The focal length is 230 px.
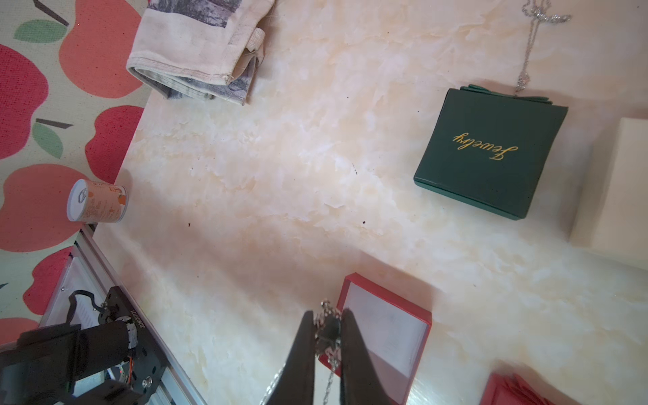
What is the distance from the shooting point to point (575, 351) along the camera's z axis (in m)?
0.17

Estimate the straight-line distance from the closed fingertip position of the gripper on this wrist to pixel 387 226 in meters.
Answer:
0.16

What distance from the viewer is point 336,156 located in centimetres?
28.0

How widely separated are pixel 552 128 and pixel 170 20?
48.3cm

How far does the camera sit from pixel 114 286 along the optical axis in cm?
43.4

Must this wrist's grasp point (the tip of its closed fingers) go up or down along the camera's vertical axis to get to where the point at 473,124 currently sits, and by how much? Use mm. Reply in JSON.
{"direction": "up", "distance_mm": 108}

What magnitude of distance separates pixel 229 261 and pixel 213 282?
41 millimetres

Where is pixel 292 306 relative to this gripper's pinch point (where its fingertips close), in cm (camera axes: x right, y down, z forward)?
(-3.9, 7.3, 17.6)

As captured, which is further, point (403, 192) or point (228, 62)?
point (228, 62)

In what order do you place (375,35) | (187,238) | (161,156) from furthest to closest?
(161,156) → (187,238) → (375,35)

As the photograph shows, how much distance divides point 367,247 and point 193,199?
11.85 inches

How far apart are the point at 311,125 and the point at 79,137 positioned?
0.52 metres

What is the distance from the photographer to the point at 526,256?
0.19 m

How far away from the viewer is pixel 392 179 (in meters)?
0.25

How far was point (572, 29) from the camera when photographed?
0.20m

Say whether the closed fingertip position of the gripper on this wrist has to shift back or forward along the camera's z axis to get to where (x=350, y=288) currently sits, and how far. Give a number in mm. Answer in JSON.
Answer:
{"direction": "forward", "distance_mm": 148}

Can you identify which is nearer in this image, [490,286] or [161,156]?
[490,286]

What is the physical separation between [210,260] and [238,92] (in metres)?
0.24

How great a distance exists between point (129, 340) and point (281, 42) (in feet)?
1.62

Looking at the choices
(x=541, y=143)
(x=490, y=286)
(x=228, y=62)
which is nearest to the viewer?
(x=541, y=143)

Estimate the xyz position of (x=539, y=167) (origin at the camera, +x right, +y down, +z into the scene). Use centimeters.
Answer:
(16.1, -1.9, 17.0)

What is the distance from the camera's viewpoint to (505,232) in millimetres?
200

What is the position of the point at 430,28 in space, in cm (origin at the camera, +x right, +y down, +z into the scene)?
(12.0, -17.7, 25.7)

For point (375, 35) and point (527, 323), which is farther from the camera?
point (375, 35)

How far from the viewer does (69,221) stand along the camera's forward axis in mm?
508

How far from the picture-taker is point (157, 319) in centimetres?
36.8

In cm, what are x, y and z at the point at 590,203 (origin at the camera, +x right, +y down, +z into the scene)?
(21.1, 0.6, 17.9)
